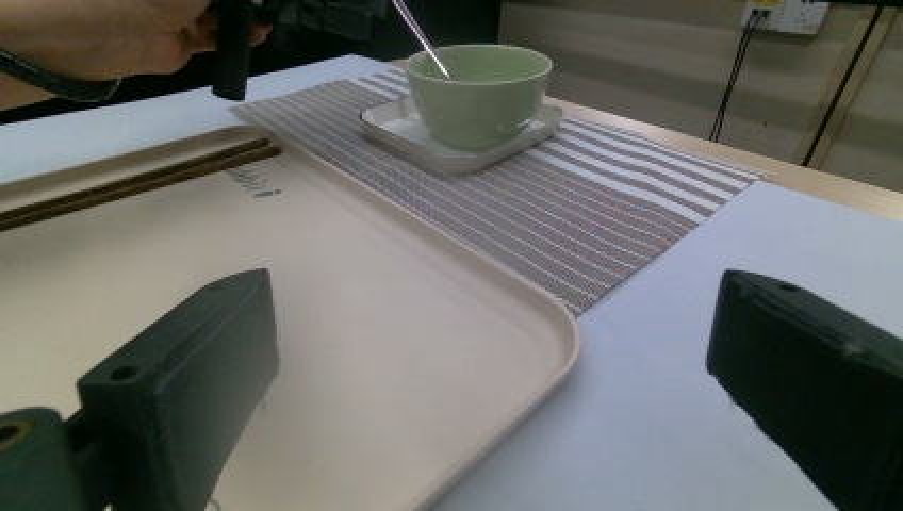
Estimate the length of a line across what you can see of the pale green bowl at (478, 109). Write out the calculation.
Physical size ≈ 10.0 cm
Opposite edges: (414, 97), (542, 97)
Size in the image = 542 − 414 = 128 px
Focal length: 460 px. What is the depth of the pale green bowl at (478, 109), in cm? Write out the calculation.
Depth = focal length × physical size / size in the image = 460 × 10.0 / 128 = 35.9 cm
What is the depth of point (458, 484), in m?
0.166
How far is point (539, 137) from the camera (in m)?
0.401
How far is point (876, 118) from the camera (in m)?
1.108
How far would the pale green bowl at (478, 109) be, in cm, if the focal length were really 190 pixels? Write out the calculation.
Depth = focal length × physical size / size in the image = 190 × 10.0 / 128 = 14.8 cm
